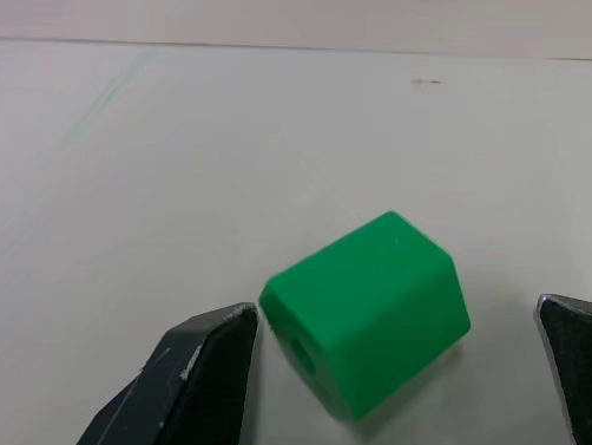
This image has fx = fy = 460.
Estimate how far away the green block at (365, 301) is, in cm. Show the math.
True size ≈ 3.0 cm
Edges: (332, 244), (411, 381)
Size in the image = √((411 - 332)² + (381 - 244)²) = 158 px
Depth = focal length × true size / size in the image = 460 × 3.0 / 158 = 8.7 cm
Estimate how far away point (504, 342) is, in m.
0.10
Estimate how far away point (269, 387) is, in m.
0.10
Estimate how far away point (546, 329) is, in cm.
9.7
